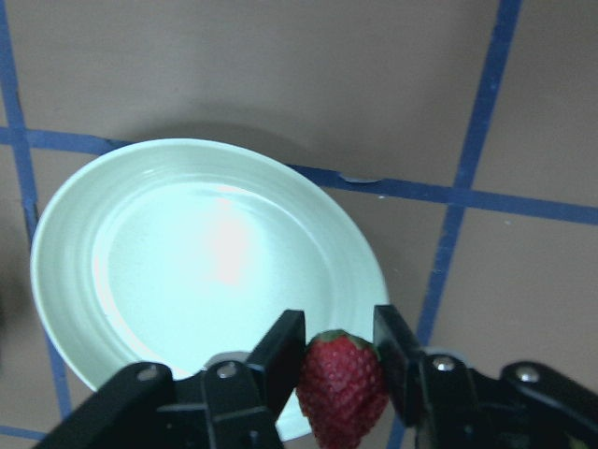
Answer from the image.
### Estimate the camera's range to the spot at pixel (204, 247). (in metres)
0.247 metres

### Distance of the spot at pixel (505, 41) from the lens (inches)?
7.8 inches

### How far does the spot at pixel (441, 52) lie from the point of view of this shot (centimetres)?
20.3 centimetres

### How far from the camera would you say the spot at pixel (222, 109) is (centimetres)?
22.0 centimetres

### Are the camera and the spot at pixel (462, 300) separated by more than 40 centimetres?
No

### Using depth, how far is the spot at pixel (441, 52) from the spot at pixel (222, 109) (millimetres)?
108 millimetres

